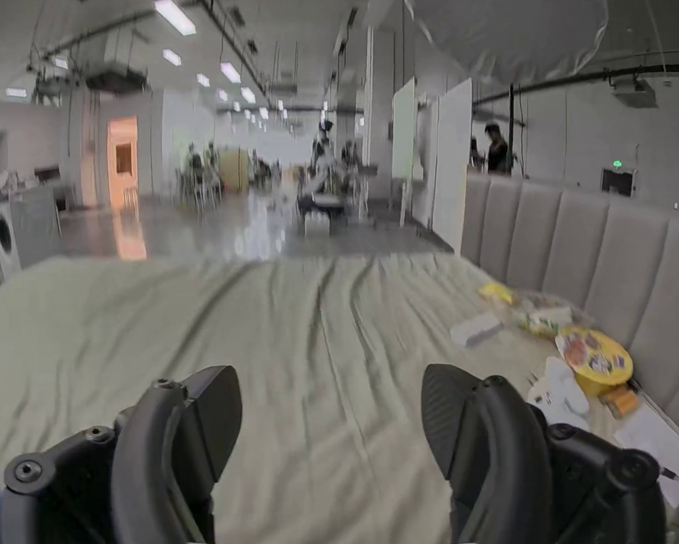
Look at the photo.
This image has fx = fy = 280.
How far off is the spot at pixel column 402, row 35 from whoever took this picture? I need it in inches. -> Close to 178.1 in.
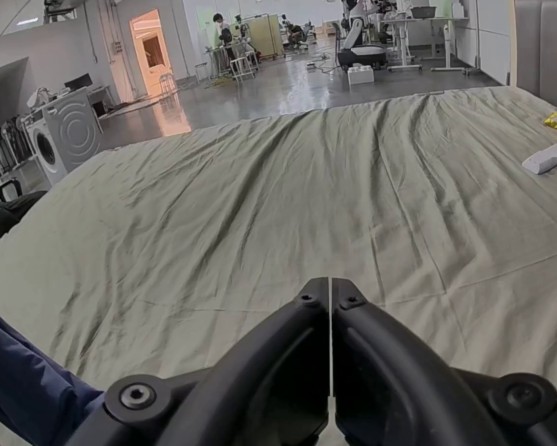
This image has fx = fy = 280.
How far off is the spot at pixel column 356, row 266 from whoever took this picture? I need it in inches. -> Close to 14.2 in.
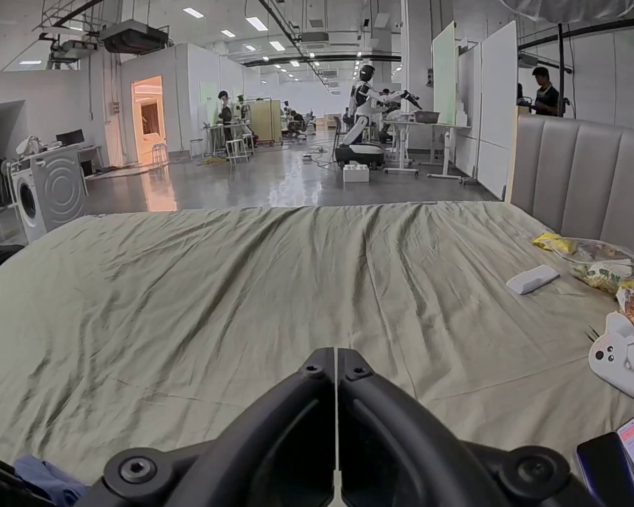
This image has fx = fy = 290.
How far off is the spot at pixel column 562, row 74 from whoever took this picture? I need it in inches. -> Close to 32.0 in.
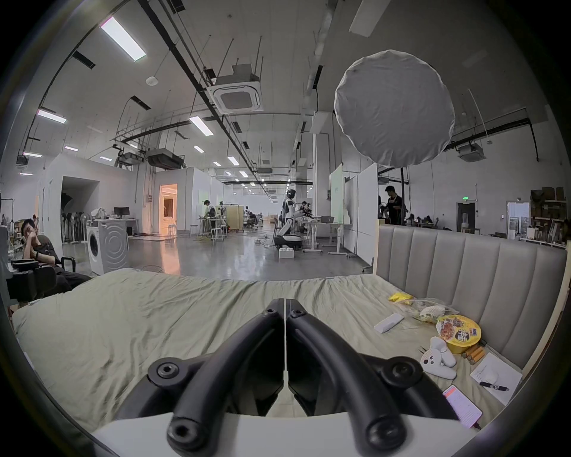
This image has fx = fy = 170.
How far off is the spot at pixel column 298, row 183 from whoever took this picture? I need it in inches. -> Close to 275.3 in.
